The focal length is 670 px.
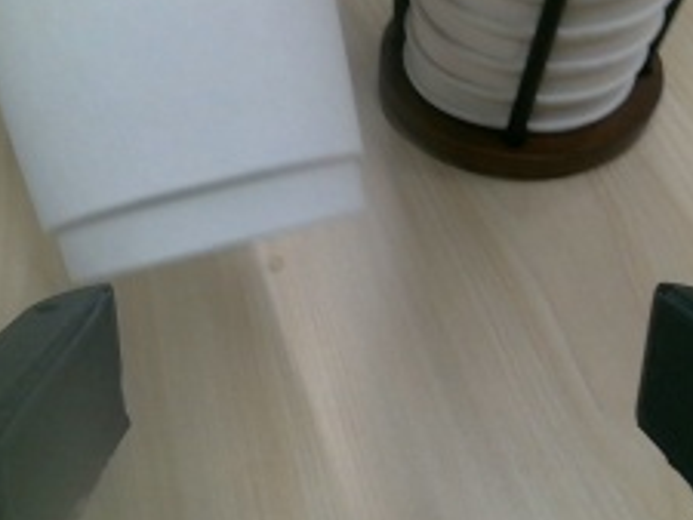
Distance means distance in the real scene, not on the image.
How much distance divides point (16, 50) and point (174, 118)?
29 millimetres

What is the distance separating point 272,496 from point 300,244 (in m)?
0.085

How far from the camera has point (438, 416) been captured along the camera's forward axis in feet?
0.650

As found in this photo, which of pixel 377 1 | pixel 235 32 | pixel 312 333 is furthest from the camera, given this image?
pixel 377 1

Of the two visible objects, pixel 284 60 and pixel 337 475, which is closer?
pixel 284 60

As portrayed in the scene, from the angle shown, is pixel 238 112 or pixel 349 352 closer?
pixel 238 112

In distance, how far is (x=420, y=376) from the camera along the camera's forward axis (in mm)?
205

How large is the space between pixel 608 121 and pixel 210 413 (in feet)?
0.554

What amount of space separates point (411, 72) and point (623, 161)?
0.084 meters

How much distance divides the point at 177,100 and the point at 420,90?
6.10 inches

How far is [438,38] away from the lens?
22.5cm

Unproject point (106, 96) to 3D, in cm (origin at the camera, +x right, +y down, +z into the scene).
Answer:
(-3.8, -2.6, 10.5)

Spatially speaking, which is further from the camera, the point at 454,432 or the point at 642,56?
the point at 642,56

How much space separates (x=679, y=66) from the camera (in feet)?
0.903

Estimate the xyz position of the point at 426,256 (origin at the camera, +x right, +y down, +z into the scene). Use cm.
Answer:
(2.7, -0.1, 22.8)

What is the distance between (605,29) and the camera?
204 millimetres

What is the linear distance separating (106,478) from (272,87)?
13.3 cm

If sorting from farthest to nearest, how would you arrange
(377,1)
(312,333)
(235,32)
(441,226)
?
1. (377,1)
2. (441,226)
3. (312,333)
4. (235,32)

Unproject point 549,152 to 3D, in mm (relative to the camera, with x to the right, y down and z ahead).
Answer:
(70, -37, 235)

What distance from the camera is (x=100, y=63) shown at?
10.4 cm

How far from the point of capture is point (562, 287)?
221mm

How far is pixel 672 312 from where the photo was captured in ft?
0.299

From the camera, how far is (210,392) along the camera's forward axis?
0.203 metres
